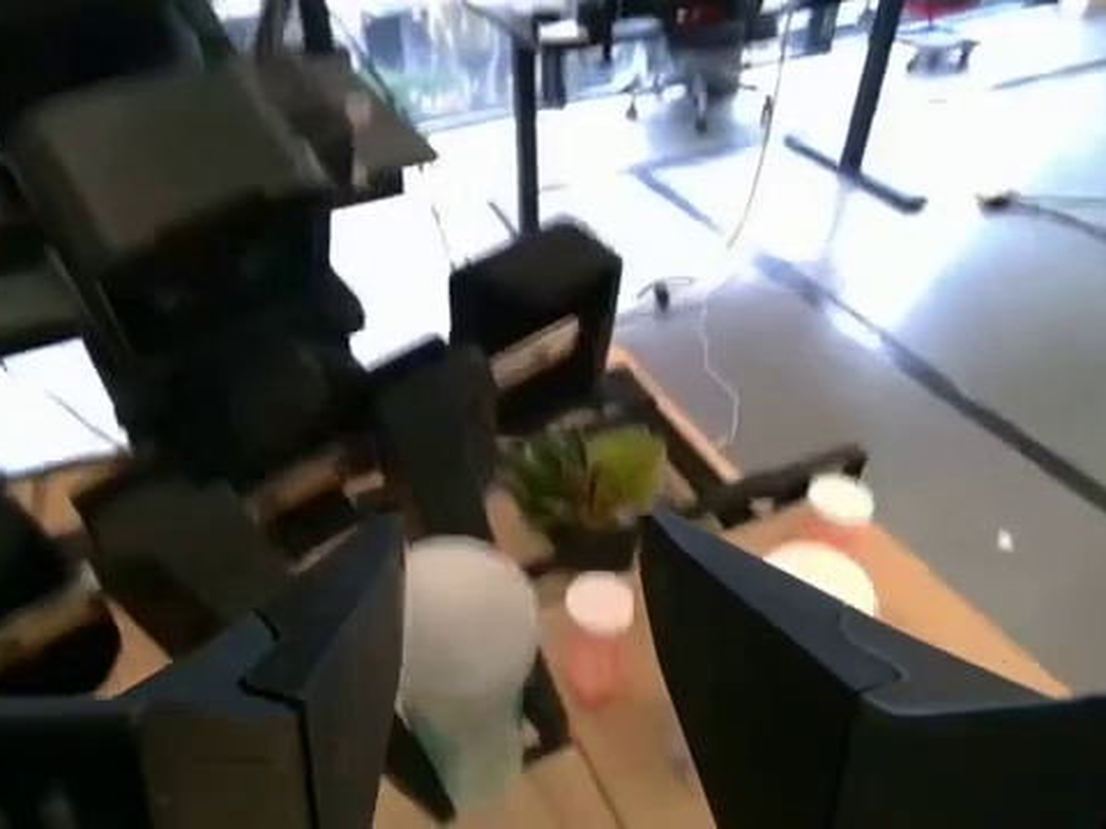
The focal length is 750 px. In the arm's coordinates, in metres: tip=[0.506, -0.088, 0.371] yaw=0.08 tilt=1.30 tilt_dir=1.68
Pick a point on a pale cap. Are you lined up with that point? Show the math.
Pale cap: pixel (466, 611)
Going straight down, the gripper lands at: (538, 600)
Error right in the picture ~ -0.011 m
Error up in the picture ~ -0.002 m
Picture right, in the arm's axes = (cos(yaw), sin(yaw)) = (cos(0.08), sin(0.08)) = (0.997, 0.080)
Picture up, in the arm's axes = (-sin(yaw), cos(yaw)) = (-0.080, 0.997)
Move = error right * picture right + error up * picture up = -0.011 * (0.997, 0.080) + (-0.002) * (-0.080, 0.997) = (-0.011, -0.003) m
Goal = tip + move = (0.506, -0.088) + (-0.011, -0.003) = (0.495, -0.091) m
Length of the move = sqrt((-0.011)**2 + (-0.003)**2) = 0.011 m
Lined up (within 0.02 m)? 0.011 < 0.02, so yes
